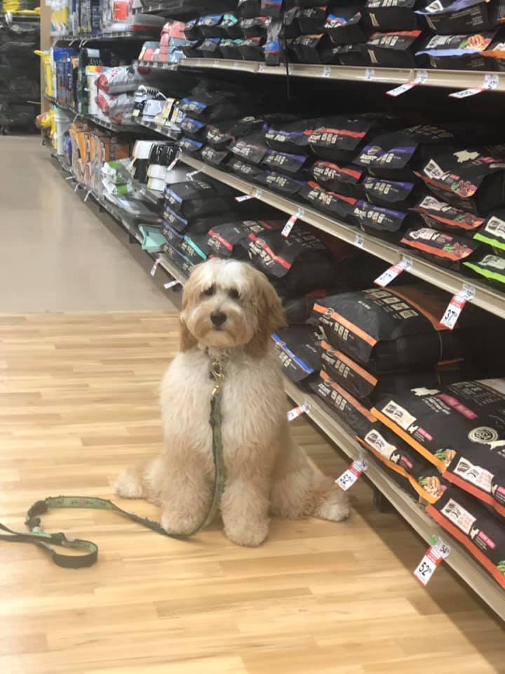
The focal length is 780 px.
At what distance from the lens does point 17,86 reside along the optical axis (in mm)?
12945

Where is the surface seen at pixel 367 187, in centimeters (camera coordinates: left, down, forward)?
(-39, -51, 265)

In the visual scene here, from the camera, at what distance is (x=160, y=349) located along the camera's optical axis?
4.20 meters

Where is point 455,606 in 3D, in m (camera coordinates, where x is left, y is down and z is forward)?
(-0.59, 0.78, 2.25)

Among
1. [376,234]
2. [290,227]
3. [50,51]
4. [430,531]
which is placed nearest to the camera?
[430,531]

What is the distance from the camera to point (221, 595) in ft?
7.27

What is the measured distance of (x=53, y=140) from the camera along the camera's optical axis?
1014 centimetres

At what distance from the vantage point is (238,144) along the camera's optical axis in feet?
12.6

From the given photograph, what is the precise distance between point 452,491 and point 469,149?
38.9 inches

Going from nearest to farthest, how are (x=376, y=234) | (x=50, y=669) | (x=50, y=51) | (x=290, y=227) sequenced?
1. (x=50, y=669)
2. (x=376, y=234)
3. (x=290, y=227)
4. (x=50, y=51)

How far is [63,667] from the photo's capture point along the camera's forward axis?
189cm

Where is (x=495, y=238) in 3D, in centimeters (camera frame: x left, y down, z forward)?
(-63, -25, 202)

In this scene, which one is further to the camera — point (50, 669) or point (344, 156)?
point (344, 156)

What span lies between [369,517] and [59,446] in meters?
1.22

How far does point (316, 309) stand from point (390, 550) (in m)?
0.88

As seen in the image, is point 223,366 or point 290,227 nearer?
point 223,366

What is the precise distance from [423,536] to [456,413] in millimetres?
372

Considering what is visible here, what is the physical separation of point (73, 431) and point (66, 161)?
22.1 ft

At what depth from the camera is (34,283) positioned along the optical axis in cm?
517

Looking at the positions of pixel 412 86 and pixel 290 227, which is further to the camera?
pixel 290 227

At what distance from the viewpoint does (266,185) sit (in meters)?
3.65

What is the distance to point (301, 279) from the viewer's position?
3.33 metres

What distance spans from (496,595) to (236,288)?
1088 mm
